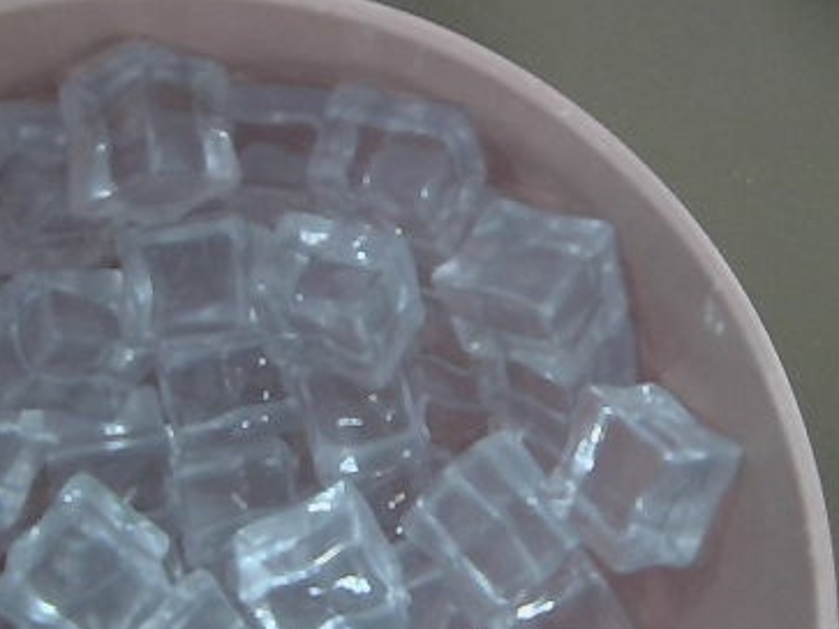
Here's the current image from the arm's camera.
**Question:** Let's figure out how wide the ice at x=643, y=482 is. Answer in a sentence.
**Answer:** That'd be about 2.7 centimeters.

